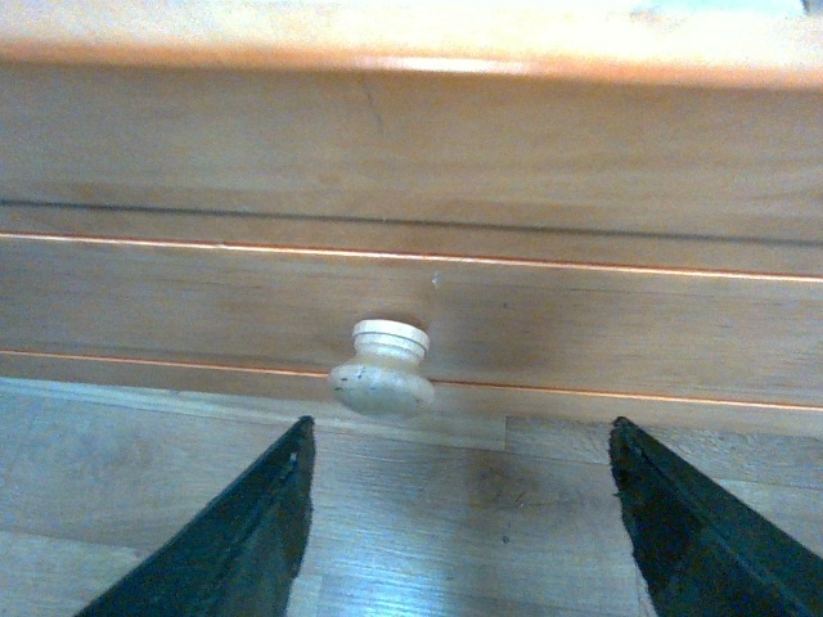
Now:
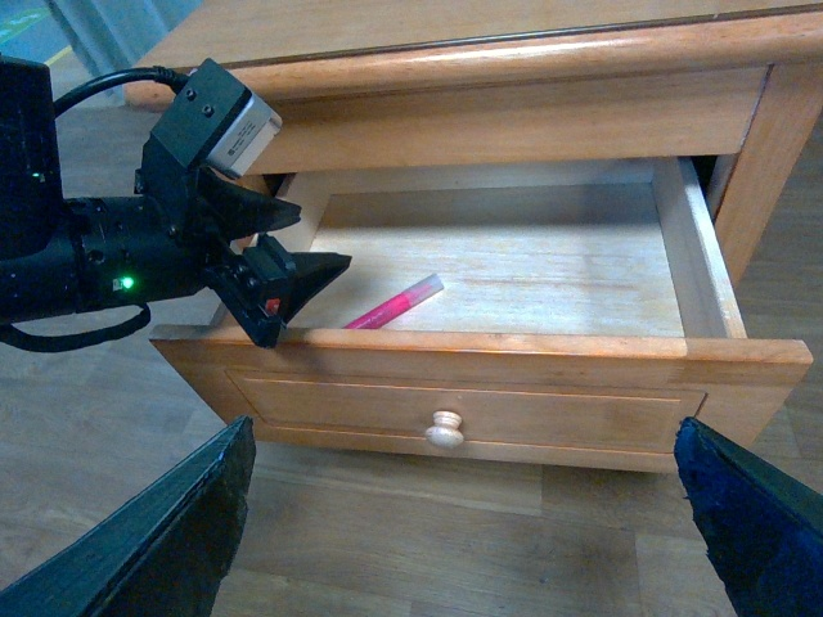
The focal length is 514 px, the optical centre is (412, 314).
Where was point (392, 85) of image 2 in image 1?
out of view
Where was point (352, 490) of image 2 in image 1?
[236, 418]
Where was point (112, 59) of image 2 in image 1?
out of view
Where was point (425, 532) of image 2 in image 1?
[341, 477]
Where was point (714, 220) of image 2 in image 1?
out of view
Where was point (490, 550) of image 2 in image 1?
[434, 500]
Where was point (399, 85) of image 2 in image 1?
out of view
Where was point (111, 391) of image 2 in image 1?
out of view
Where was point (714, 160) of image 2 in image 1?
out of view
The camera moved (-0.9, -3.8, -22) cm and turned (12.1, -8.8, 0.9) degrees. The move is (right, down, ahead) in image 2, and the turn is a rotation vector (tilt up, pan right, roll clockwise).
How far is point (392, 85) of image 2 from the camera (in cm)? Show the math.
Match in image 1: out of view, so can't triangulate
Estimated depth ≈ 32.9 cm
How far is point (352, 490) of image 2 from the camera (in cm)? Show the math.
Match in image 1: (236, 418)
Lens distortion: small
Without the rotation = (236, 418) rotated by (-12.1, 8.8, -0.9) degrees = (314, 533)
Disparity in y = 533 - 490 = 43 px
Pixels from centre = 533 - 314 = 219 px
Depth = (focal length * move down - pixels from centre * move ahead) / disparity = (514 * (-3.8) - 219 * (-22)) / 43 = (-1953.2 - (-4818)) / 43 = 2864.8 / 43 = 66.6 cm
